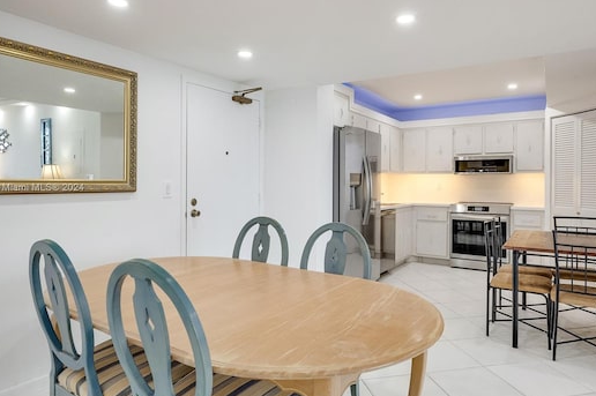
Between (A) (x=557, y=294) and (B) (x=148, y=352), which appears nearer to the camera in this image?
(B) (x=148, y=352)

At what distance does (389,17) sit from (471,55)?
101 centimetres

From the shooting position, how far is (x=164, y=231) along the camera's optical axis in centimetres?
325

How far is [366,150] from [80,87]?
9.68 feet

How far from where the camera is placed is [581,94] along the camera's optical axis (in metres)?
4.06

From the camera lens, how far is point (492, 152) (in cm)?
568

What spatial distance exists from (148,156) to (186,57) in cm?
83

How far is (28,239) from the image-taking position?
2.43 m

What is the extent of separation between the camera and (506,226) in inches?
213

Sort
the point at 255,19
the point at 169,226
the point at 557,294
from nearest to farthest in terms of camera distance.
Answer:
1. the point at 255,19
2. the point at 557,294
3. the point at 169,226

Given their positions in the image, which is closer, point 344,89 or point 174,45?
point 174,45

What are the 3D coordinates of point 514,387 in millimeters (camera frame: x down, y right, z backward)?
(1171, 1342, -2456)

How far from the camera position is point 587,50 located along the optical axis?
2.78 meters

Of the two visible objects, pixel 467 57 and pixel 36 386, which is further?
pixel 467 57

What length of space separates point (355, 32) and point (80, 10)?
1.63 metres

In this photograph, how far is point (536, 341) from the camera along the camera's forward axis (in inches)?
124

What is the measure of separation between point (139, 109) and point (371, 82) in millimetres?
2871

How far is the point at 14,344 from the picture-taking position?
241 centimetres

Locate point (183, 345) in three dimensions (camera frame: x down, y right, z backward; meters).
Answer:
(0.48, -0.38, -1.32)

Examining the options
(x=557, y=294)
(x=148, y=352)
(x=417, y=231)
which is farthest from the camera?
(x=417, y=231)

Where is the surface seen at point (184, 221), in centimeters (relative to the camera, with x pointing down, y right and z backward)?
(20, -97, -341)

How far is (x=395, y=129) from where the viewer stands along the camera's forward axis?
6093mm

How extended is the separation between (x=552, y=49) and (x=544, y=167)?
110 inches
